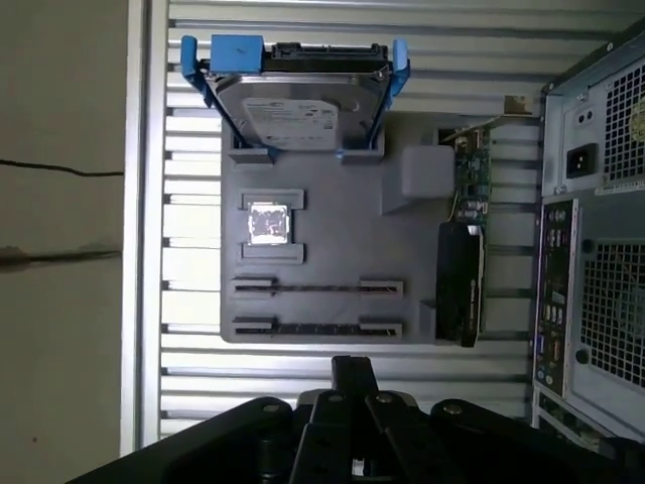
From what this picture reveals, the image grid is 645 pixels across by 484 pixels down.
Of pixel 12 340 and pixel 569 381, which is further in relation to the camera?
pixel 12 340

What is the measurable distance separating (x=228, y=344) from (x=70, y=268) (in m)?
1.01

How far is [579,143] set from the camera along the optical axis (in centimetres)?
32.3

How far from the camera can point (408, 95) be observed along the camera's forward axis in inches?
14.03

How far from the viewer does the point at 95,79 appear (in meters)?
1.13

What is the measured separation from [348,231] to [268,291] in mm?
87

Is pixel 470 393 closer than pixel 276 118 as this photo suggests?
No

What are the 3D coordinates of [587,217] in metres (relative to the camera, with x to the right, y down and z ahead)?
(0.194, -0.021, 0.290)

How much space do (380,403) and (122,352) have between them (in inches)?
13.06

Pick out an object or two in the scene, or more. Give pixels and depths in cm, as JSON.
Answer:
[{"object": "processor chip", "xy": [270, 223], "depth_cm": 34.1}]

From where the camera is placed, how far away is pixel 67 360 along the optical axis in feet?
3.75

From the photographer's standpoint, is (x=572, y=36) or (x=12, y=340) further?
(x=12, y=340)

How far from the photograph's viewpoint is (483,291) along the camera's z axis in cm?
28.0

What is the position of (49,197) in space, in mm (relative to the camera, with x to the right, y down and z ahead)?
(-790, -142, 1139)

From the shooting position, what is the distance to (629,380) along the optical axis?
9.70 inches

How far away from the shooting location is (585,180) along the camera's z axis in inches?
12.37

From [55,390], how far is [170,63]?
117.6 centimetres

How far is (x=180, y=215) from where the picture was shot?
1.178 ft
